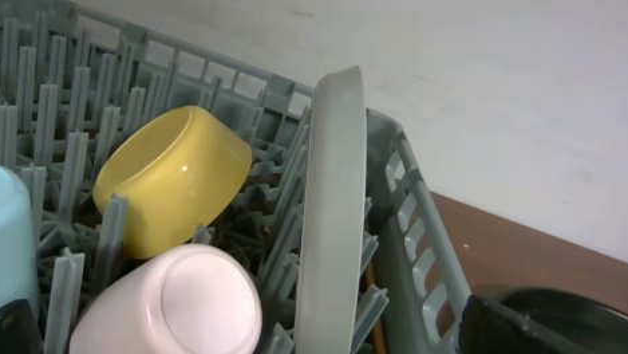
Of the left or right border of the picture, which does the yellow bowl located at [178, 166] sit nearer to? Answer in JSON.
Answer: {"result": "left"}
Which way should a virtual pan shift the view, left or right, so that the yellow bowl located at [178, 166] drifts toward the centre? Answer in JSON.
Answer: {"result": "left"}
